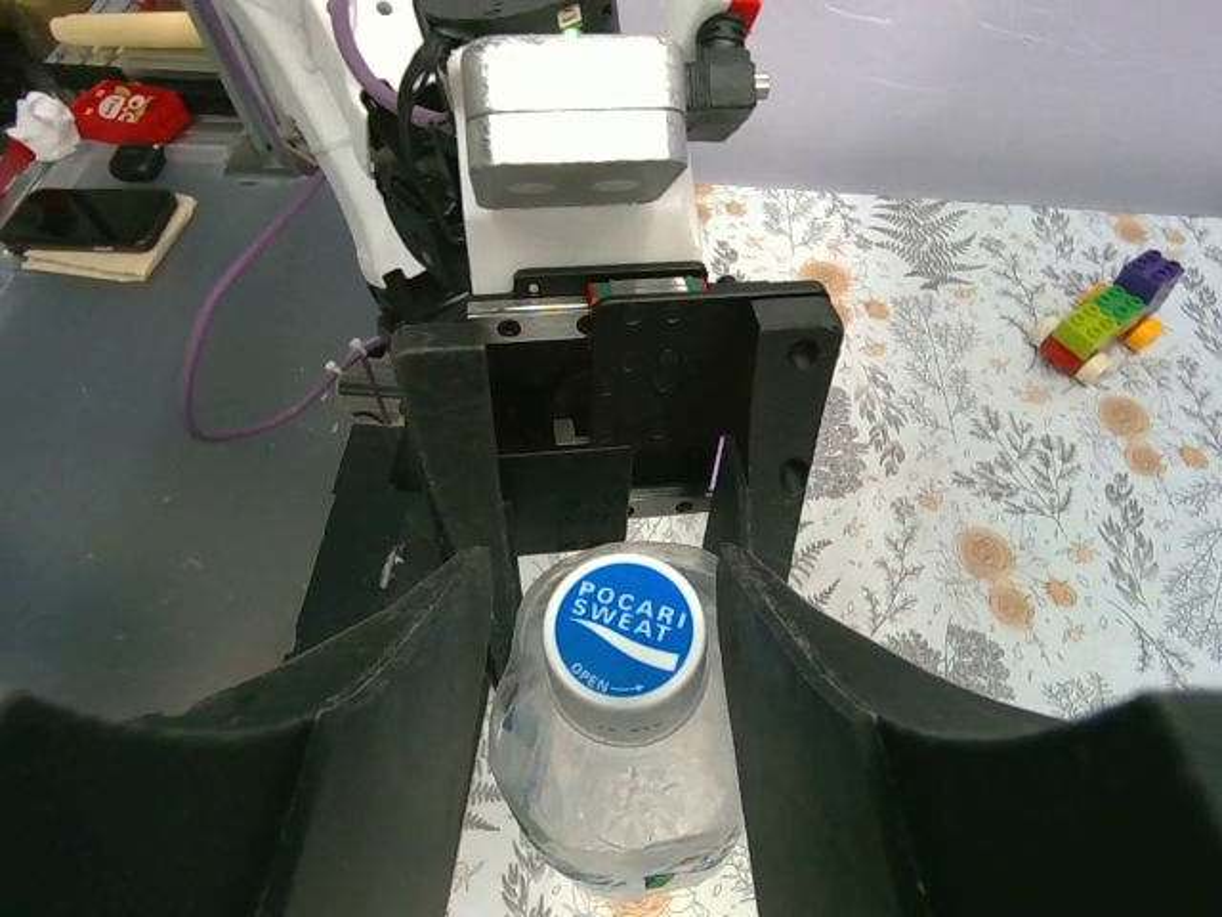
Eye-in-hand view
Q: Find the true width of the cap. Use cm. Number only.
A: 2.8
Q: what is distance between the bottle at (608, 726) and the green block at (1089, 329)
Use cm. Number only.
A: 60.2
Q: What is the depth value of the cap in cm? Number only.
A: 13.1
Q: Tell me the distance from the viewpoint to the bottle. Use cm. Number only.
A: 13.3
